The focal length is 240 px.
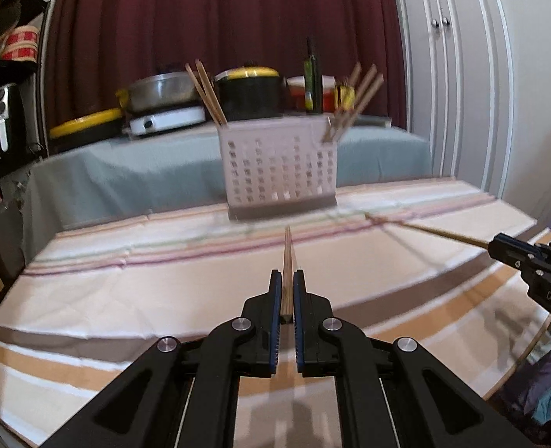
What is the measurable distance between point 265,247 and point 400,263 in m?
0.171

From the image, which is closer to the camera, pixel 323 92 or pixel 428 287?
pixel 428 287

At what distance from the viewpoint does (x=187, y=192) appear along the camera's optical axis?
0.560 m

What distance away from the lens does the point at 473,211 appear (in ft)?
1.155

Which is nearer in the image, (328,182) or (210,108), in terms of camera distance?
(210,108)

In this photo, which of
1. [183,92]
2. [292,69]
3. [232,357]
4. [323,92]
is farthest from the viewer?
[292,69]

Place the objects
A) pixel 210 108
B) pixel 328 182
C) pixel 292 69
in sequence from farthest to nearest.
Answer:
pixel 292 69 → pixel 328 182 → pixel 210 108

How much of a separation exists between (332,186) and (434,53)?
3.314ft

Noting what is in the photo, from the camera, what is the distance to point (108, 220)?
1.408 ft

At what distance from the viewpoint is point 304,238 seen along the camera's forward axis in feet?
1.056

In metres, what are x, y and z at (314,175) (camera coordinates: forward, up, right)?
(0.376, 0.077, 0.063)

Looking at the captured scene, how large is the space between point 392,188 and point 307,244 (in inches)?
11.32

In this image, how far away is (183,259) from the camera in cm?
29.4

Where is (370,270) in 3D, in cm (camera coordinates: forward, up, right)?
(24.9, -5.2, 10.5)

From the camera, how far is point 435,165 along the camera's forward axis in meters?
0.942

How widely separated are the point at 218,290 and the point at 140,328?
9.3 cm

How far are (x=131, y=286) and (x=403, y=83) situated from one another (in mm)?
1269

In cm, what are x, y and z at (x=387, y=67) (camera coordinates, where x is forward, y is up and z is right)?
(84.3, 72.0, 50.8)

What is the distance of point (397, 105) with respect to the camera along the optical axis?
3.050ft

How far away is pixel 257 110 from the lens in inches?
26.56

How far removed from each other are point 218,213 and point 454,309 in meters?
0.380

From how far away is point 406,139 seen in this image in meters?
0.613
